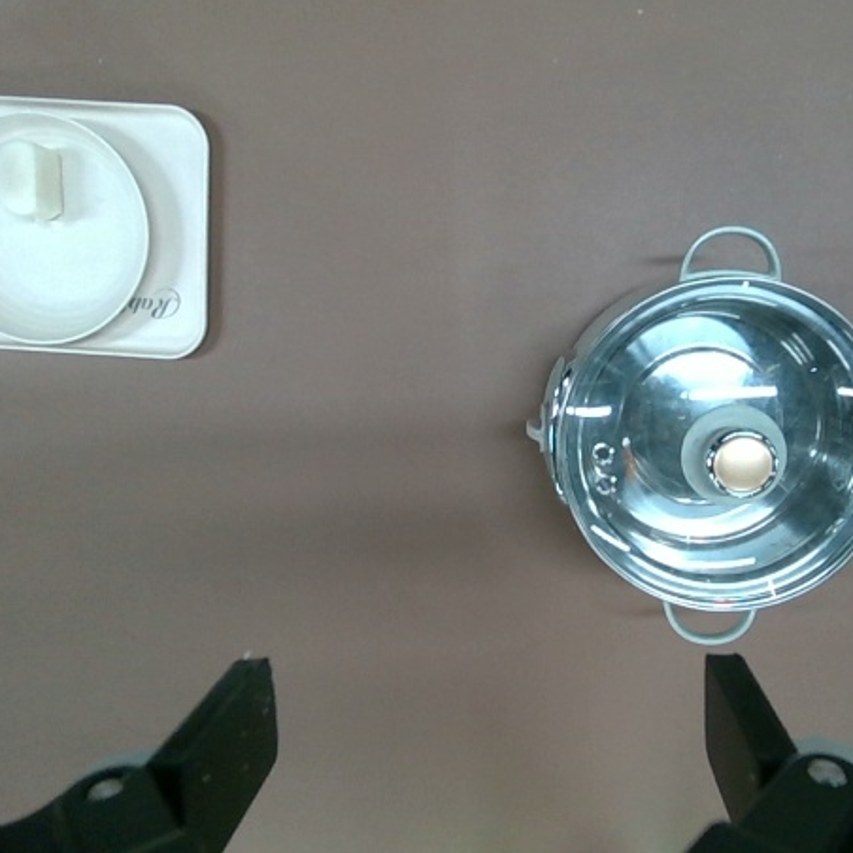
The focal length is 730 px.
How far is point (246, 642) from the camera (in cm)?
69.0
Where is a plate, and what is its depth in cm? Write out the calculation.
Position in the image: (46, 282)
Edges: (39, 114), (39, 342)
Span in pixels = 342 − 114 = 228 px
Actual span ≈ 20.1 cm
Depth = focal length × actual span ÷ span in pixels = 730 × 20.1 ÷ 228 = 64.4 cm
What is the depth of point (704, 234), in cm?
58.2
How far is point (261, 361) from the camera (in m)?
0.659
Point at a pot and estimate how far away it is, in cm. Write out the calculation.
Position in the image: (716, 427)
Edges: (601, 558), (845, 319)
Span in pixels = √((845 − 601)² + (558 − 319)²) = 342 px
Actual span ≈ 24.0 cm
Depth = focal length × actual span ÷ span in pixels = 730 × 24.0 ÷ 342 = 51.2 cm
